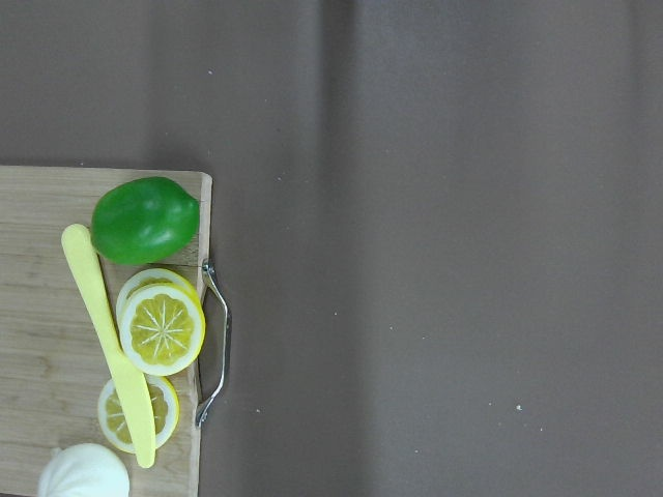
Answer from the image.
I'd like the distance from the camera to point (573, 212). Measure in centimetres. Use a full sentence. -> Relative to the camera, point (573, 212) sits at a depth of 31.2 cm.
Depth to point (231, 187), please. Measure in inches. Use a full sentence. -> Seen from the camera, point (231, 187) lies at a depth of 13.4 in.
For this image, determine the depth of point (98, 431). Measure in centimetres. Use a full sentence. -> From the viewpoint of this photo, point (98, 431) is 33.6 cm away.
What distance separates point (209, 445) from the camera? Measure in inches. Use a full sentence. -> Point (209, 445) has a depth from the camera of 13.5 in.
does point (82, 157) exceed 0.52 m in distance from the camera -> No
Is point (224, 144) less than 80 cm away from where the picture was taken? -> Yes
